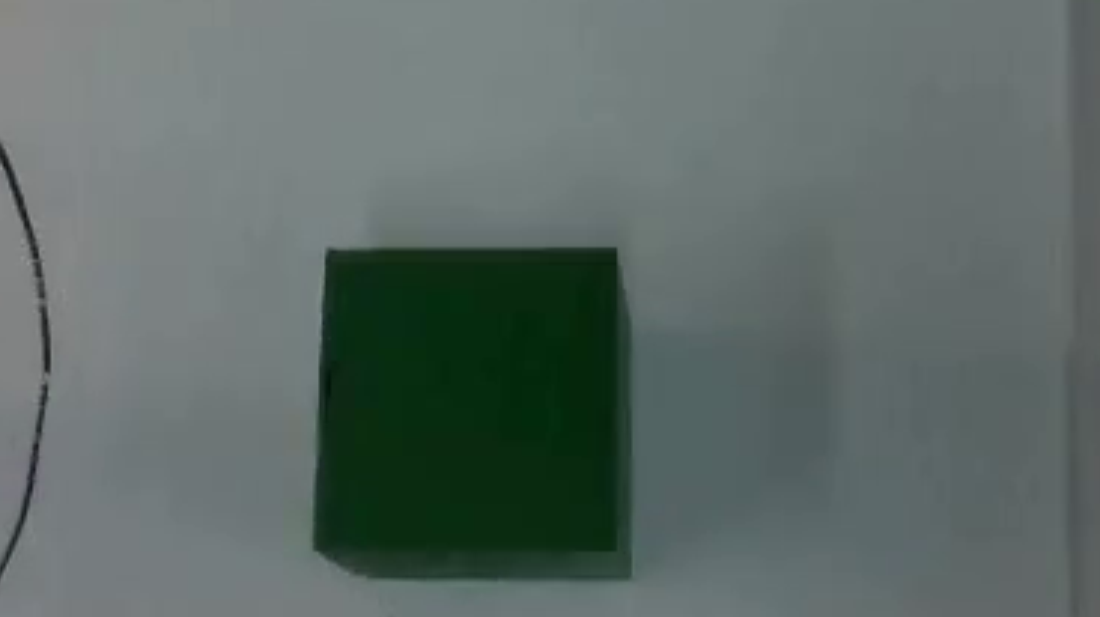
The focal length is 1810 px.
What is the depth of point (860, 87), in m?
0.361
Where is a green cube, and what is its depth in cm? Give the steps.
Location: (475, 368)
Edges: (320, 414), (627, 414)
Size in pixels = 627 - 320 = 307 px
Physical size ≈ 5.0 cm
Depth = focal length · physical size / size in pixels = 1810 · 5.0 / 307 = 29.5 cm
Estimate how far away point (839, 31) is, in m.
0.365
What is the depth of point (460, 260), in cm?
30.1
